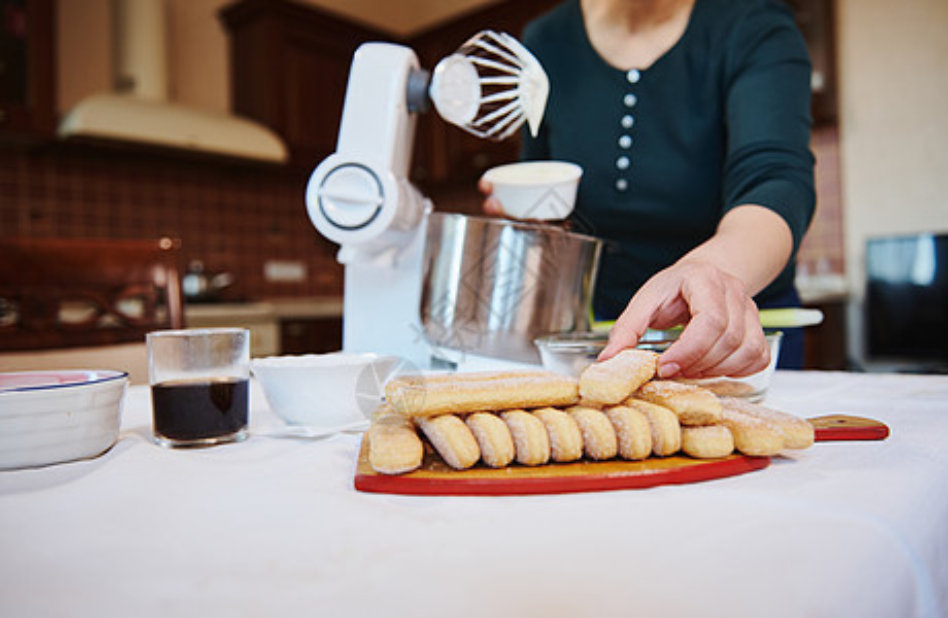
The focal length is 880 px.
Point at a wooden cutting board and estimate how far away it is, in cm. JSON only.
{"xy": [586, 472], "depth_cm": 52.4}
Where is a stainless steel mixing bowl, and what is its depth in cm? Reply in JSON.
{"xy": [503, 285], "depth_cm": 86.2}
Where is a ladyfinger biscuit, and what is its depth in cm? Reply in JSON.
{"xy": [479, 392], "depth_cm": 55.9}
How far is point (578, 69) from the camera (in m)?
1.254
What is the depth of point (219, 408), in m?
0.676
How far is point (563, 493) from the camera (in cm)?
51.7
